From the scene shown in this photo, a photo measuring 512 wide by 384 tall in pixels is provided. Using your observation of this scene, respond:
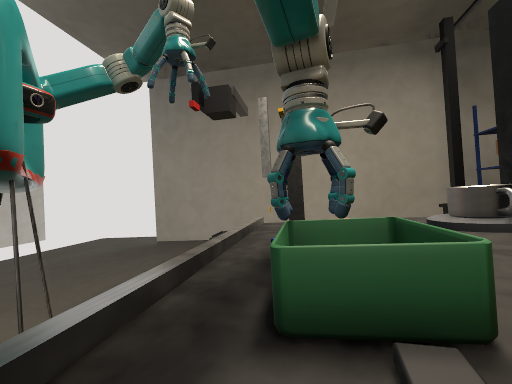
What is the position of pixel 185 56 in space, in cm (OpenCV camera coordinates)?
(-16.9, -32.5, 62.5)

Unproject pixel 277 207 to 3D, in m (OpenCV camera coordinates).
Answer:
(0.026, 0.019, 0.314)

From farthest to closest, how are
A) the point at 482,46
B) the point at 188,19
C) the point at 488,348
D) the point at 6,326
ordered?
the point at 482,46, the point at 6,326, the point at 188,19, the point at 488,348

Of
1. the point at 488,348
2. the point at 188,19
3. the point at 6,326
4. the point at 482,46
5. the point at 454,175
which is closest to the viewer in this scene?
the point at 488,348

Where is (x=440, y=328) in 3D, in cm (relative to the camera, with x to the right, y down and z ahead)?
(8.9, 6.5, 12.5)

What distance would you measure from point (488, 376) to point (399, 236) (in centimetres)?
14.9

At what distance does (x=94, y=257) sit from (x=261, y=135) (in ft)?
14.626

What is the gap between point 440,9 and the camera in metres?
4.805

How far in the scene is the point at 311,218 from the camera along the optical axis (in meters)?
6.070

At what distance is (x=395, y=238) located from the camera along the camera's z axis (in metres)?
0.252

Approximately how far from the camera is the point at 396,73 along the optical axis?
576.4cm

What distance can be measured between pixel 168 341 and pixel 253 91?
21.946ft

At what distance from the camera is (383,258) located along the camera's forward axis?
5.11 inches

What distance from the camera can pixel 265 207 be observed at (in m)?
6.265

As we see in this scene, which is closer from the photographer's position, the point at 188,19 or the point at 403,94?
the point at 188,19

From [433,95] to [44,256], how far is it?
9.012m

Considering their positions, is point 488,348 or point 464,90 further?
point 464,90

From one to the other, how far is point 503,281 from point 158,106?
7488 millimetres

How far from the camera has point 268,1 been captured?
27.3 centimetres

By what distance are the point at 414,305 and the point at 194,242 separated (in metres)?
6.421

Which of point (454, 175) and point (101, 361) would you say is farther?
point (454, 175)

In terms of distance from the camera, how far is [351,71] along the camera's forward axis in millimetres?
5934

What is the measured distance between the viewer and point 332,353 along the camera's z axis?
0.126m
